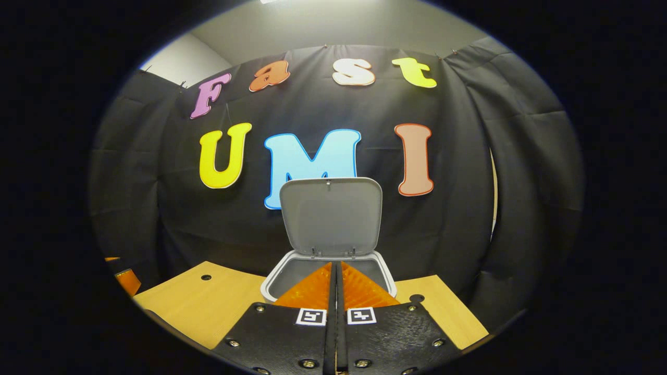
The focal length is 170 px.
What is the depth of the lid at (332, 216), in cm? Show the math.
Real size ≈ 19.8 cm
Opposite edges: (283, 218), (380, 216)
Size in pixels = sqrt((380 - 283)^2 + (218 - 216)^2) = 97 px
Distance = focal length * real size / size in pixels = 170 * 19.8 / 97 = 34.7 cm
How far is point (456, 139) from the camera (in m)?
0.51
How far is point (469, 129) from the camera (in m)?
0.47
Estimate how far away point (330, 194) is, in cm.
31.5
